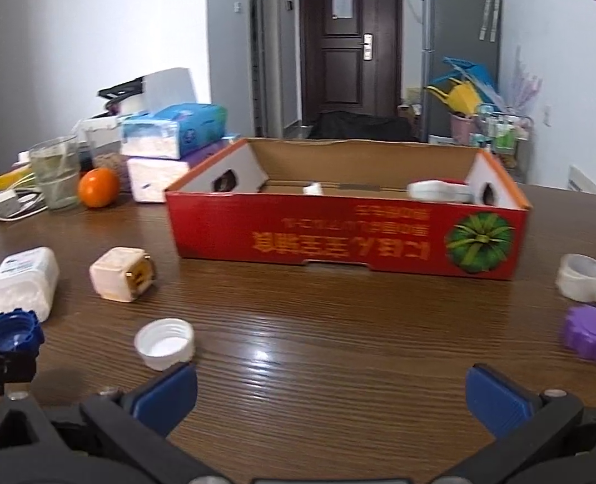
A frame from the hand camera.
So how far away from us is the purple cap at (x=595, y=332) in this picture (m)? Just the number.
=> 0.238
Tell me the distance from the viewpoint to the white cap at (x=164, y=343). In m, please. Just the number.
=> 0.266
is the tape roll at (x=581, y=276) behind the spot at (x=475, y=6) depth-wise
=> No.
